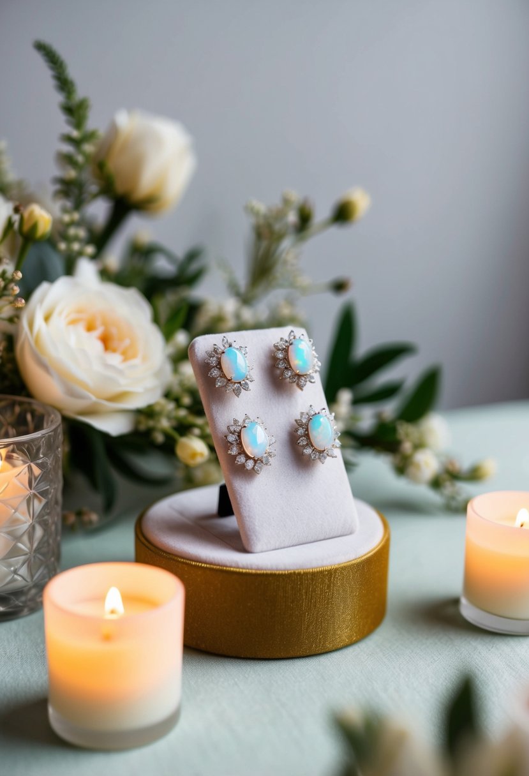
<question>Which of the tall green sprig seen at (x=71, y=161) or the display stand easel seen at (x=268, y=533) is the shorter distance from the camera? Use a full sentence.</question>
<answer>When the tall green sprig seen at (x=71, y=161) and the display stand easel seen at (x=268, y=533) are compared by distance to the camera, the closer is the display stand easel.</answer>
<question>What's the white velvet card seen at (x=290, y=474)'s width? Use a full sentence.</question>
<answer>The white velvet card seen at (x=290, y=474) is roughly 4.7 cm across.</answer>
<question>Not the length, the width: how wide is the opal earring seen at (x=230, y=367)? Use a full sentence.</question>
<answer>Measured across, the opal earring seen at (x=230, y=367) comes to 1.6 cm.</answer>
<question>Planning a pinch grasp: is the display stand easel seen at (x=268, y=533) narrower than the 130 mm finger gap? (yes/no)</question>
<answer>yes</answer>
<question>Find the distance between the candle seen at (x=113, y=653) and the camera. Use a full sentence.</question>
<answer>Looking through the camera, the candle seen at (x=113, y=653) is about 38.8 cm away.</answer>
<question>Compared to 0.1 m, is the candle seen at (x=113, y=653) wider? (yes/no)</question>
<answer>no</answer>
